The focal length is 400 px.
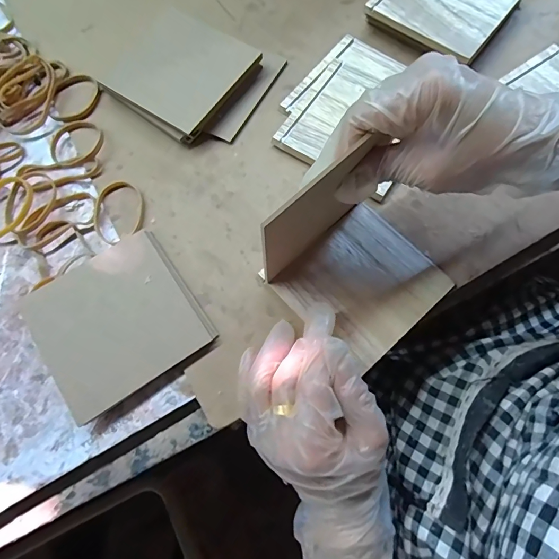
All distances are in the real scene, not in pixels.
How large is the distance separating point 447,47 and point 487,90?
18.2 centimetres

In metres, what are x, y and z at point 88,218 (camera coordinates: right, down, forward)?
(-0.160, -0.051, 0.334)

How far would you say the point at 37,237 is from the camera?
0.33m

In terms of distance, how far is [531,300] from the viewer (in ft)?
1.21

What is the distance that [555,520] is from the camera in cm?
18.5

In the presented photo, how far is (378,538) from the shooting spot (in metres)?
0.26

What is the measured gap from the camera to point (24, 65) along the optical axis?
36.9 cm

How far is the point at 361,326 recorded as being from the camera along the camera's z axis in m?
0.29

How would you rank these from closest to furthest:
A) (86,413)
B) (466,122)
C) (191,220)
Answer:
(466,122)
(86,413)
(191,220)

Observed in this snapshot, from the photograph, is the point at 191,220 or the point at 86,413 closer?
the point at 86,413

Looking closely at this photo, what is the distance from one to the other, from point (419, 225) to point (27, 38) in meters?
0.41

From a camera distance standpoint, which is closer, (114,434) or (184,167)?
(114,434)

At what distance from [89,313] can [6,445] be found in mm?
107

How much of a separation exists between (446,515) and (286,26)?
0.44 m

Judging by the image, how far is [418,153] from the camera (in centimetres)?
22.0

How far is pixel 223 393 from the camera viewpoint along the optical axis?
0.938 ft

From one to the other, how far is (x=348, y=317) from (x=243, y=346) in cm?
8.1

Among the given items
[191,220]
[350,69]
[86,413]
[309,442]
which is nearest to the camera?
[309,442]

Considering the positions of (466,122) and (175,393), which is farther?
(175,393)

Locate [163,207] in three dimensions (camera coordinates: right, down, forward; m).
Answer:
(-0.097, -0.060, 0.332)

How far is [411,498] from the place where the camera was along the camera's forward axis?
12.01 inches

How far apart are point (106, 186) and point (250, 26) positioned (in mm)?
215

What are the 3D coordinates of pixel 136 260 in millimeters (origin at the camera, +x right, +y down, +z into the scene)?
(-111, -15, 308)
